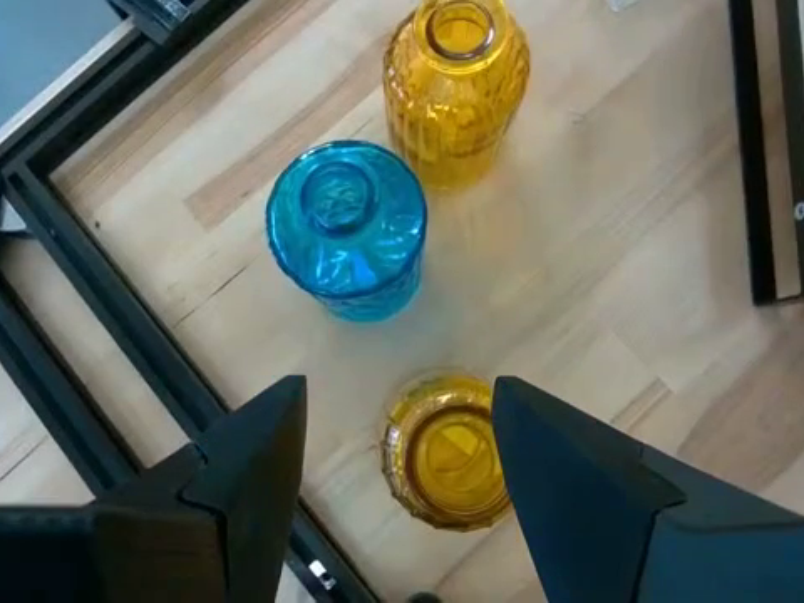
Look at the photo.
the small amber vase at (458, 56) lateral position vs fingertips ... right by 27 mm
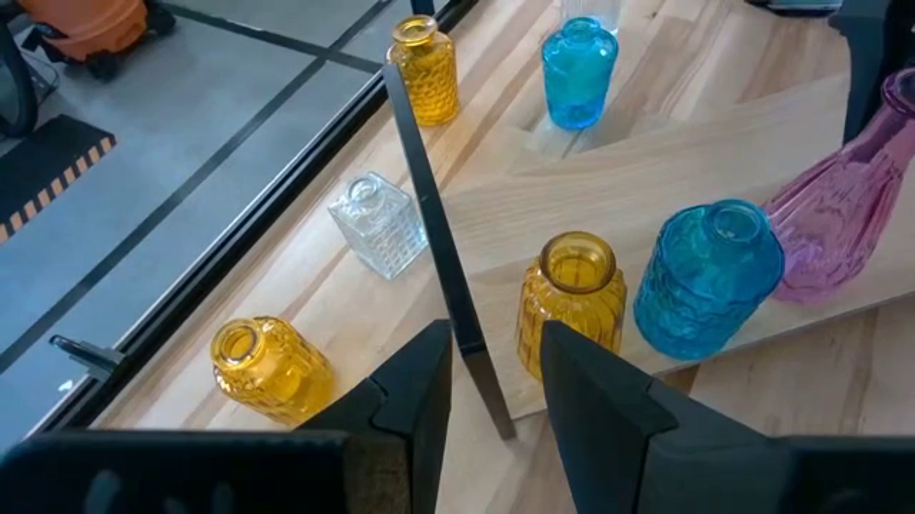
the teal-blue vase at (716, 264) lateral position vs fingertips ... right by 117 mm
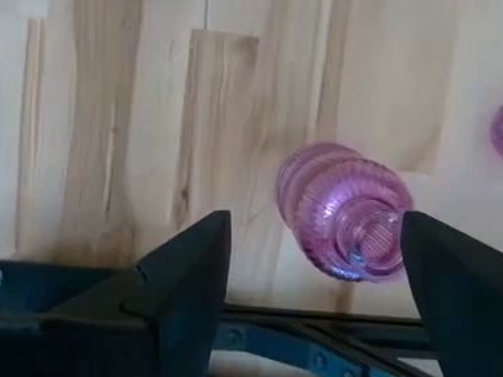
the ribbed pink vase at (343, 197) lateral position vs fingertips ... right by 17 mm
